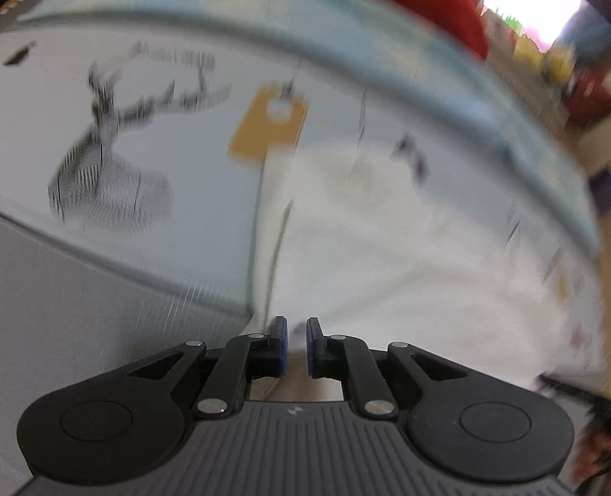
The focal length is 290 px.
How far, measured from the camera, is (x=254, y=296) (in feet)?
0.631

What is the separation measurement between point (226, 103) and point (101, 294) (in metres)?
0.204

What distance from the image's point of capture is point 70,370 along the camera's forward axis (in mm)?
131

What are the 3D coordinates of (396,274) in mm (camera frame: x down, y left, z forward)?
(14, -73, 206)

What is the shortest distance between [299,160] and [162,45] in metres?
0.240

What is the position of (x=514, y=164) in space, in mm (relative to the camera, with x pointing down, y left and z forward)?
(-193, -452, 449)

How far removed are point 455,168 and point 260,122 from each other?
27.4cm

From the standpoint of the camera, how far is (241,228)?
0.207 metres

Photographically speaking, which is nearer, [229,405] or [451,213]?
[229,405]

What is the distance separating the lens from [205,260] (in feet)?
0.623

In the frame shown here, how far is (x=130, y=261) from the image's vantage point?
0.559 ft

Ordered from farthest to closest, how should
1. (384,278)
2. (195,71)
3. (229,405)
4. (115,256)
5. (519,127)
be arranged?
1. (519,127)
2. (195,71)
3. (384,278)
4. (115,256)
5. (229,405)

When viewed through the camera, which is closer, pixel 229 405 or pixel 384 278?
pixel 229 405

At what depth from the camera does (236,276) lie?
0.194 m

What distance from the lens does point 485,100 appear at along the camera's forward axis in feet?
1.438

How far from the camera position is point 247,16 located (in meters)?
0.301

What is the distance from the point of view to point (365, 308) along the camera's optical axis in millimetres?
196

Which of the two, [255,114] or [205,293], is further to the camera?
[255,114]

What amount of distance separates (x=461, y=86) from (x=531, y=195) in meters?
0.265

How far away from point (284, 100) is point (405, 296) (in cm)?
22.8

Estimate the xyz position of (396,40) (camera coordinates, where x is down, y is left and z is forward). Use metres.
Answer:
(-0.398, -0.180, 0.388)

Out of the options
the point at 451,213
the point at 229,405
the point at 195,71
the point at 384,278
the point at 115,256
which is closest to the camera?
the point at 229,405
